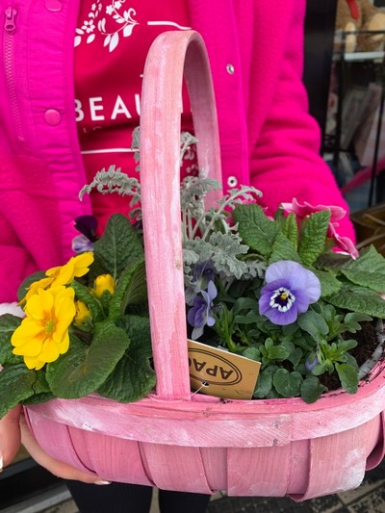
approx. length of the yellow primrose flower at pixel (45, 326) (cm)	6.9
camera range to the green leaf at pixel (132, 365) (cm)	61.1
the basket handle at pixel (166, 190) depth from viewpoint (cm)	54.5
